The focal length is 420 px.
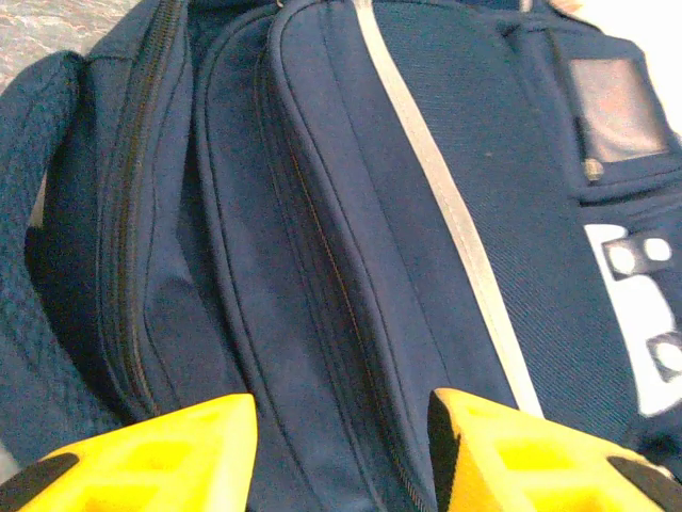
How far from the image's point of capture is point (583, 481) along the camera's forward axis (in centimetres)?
5.7

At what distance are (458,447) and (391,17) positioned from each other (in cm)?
18.8

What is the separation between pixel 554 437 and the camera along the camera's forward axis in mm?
68

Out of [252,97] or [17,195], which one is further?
[252,97]

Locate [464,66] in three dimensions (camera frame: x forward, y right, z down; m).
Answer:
(0.207, 0.064, -0.095)

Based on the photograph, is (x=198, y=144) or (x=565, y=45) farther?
(x=565, y=45)

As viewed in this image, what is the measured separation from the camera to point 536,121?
22.6 centimetres

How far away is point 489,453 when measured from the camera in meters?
0.064

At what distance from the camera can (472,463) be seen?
62 mm

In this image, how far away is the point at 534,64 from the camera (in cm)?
25.0

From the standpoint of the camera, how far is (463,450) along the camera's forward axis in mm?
66

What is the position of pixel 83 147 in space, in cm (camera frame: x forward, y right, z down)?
(12.0, -7.3, -3.1)

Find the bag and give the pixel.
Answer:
[426, 160]

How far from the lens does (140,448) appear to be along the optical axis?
0.072 metres

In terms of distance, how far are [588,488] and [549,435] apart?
1.2 cm

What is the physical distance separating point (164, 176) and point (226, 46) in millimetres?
70

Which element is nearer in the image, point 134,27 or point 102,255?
point 102,255

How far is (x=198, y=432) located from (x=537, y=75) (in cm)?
26.7
